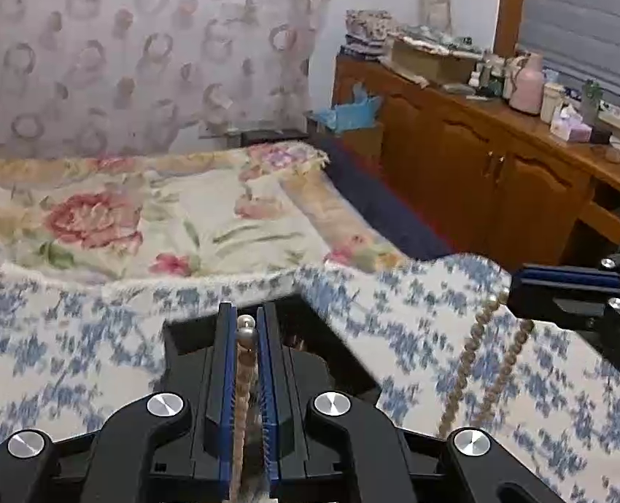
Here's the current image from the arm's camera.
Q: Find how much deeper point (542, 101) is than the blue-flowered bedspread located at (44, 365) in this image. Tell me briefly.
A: 1.208 m farther.
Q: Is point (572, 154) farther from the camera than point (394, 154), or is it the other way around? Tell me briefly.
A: I'd go with point (394, 154).
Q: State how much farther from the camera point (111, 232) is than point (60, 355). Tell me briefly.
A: Point (111, 232) is farther by 0.666 m.
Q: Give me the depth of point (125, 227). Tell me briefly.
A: Point (125, 227) sits about 1.053 m away.
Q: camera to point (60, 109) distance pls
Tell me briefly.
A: Roughly 1.739 m.
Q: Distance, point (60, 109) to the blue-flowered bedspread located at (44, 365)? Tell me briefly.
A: About 1.818 m apart.
